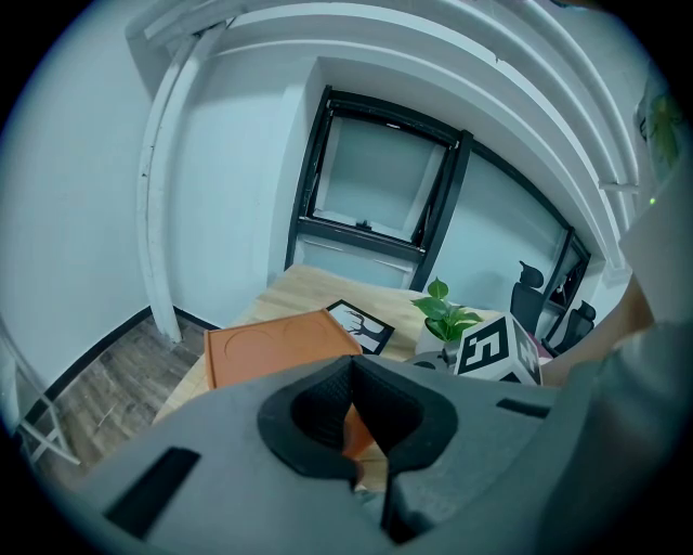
At what distance from the camera does the surface at (317, 233) appear?
A. 32.4 cm B. 57.5 cm C. 102.1 cm
C
At what distance from the camera does the orange box at (275, 348) appear?
A. 49.6 cm B. 24.8 cm
B
At what distance from the camera does the surface at (459, 215) appear?
A. 99.2 cm B. 48.6 cm
A
At what distance from the camera does the surface at (416, 231) appear?
A. 20.3 cm B. 116.1 cm C. 36.3 cm D. 64.9 cm
B
At what distance from the camera does the surface at (394, 186) appear?
A. 29.8 cm B. 104.3 cm C. 68.7 cm D. 45.3 cm
B
